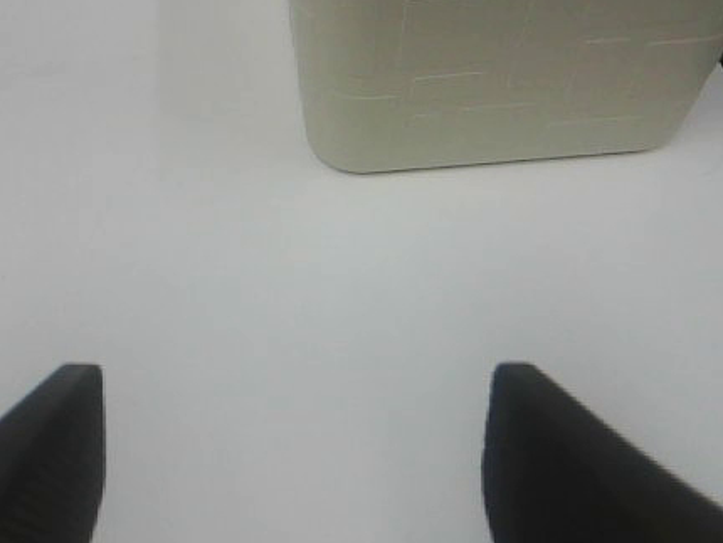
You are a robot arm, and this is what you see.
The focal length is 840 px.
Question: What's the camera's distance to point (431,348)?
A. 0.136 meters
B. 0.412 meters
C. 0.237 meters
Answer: B. 0.412 meters

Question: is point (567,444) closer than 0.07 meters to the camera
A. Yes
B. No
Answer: B. No

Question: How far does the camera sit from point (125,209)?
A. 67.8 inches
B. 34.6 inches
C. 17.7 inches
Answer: C. 17.7 inches

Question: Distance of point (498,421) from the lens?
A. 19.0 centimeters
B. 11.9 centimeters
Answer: B. 11.9 centimeters

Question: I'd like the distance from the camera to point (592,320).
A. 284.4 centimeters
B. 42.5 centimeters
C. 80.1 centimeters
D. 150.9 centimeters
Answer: B. 42.5 centimeters

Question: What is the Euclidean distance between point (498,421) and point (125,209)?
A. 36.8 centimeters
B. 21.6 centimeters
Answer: A. 36.8 centimeters

